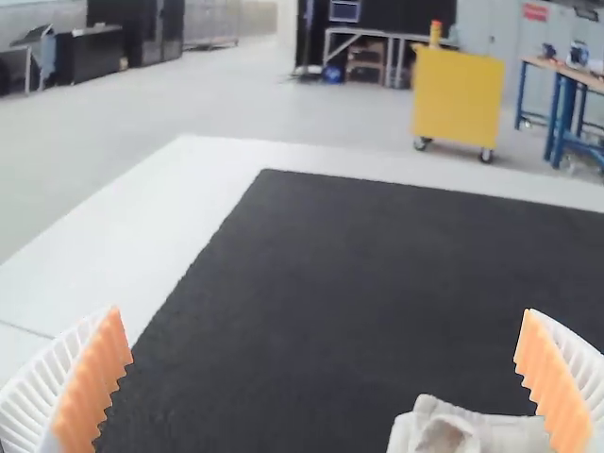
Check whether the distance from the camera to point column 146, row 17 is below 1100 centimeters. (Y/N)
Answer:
Y
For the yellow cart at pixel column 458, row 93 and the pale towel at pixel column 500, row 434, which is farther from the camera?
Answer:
The yellow cart is further away.
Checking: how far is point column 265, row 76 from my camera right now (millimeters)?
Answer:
Depth: 6059 millimeters.
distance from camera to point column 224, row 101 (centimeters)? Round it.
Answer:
Its depth is about 478 centimeters.
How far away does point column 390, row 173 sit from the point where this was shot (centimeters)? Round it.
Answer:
Roughly 93 centimeters from the viewpoint.
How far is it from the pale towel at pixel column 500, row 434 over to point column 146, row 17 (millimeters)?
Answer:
approx 6885 millimeters
